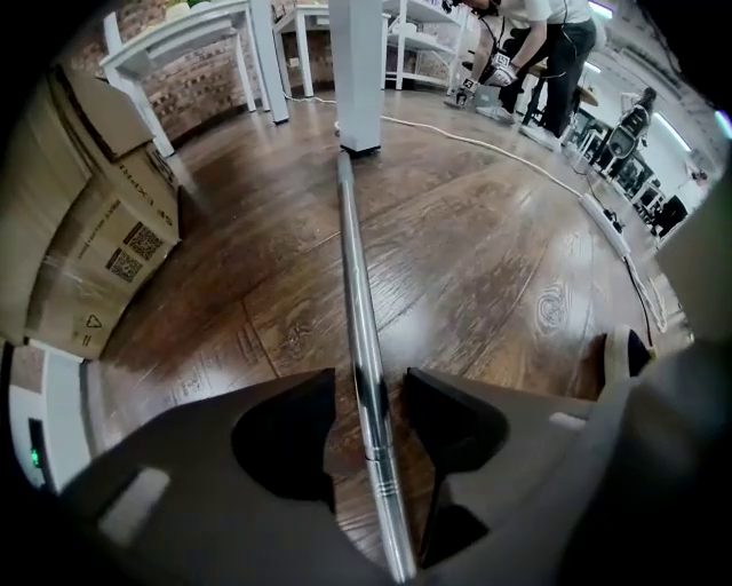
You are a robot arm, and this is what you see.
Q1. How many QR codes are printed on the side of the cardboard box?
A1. There are two QR codes on the box.

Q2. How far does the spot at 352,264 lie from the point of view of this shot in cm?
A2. It's about 14.8 cm away.

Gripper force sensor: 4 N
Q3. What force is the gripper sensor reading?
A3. 4 N

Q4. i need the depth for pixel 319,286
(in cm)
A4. Looks like 14.2 cm.

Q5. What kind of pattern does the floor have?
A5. Brown wood grain

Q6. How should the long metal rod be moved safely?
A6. Grip firmly and avoid swinging it

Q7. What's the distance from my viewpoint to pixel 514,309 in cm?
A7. Roughly 13.2 cm from the viewpoint.

